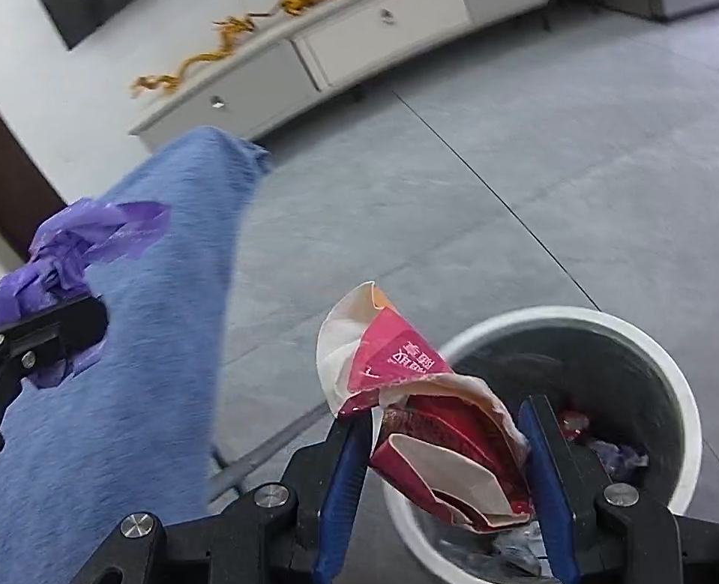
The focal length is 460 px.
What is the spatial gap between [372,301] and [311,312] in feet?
2.74

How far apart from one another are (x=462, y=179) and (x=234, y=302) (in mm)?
620

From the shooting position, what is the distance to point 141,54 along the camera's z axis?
148.2 centimetres

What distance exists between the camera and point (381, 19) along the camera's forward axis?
1.35 m

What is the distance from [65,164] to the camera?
1681 millimetres

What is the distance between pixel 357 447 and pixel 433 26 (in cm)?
162.2

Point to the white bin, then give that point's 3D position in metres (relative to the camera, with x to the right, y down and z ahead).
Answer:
[670, 385], at (0.232, 0.073, 0.287)

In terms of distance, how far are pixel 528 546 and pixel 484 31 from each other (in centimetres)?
186.4

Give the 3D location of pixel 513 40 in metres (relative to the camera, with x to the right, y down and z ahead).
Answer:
(0.543, -0.956, 1.482)

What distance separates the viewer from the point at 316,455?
0.09 meters

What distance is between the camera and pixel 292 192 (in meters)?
1.35

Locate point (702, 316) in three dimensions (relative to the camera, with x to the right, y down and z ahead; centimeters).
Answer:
(50.5, 3.8, 54.8)

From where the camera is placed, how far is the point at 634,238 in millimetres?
698

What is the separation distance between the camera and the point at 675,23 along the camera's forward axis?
115.0 centimetres

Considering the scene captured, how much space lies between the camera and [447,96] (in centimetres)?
135.8

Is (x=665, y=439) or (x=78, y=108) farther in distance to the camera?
(x=78, y=108)

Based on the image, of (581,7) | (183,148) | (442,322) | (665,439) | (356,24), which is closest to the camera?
(665,439)

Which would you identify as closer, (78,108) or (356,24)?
(356,24)
